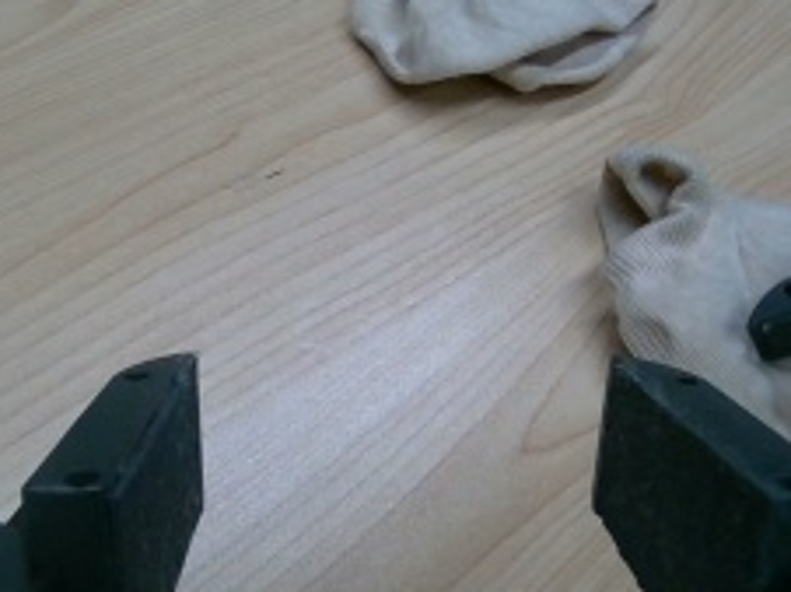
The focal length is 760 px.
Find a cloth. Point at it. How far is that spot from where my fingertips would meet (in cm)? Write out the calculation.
Where the fingertips would meet: at (394, 418), depth ≈ 11.4 cm
Cloth: at (512, 12), depth ≈ 24.2 cm
Ahead = object depth − fingertip depth = 24.2 − 11.4 = 12.8 cm
Right of the fingertips ≈ 4.9 cm
Down from the fingertips ≈ -12.1 cm
Total distance = √(ahead² + right² + down²) = √(12.8² + 4.9² + (-12.1)²) = 18.3 cm
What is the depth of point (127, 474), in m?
0.073
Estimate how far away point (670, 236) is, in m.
0.197
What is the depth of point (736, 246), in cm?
19.7
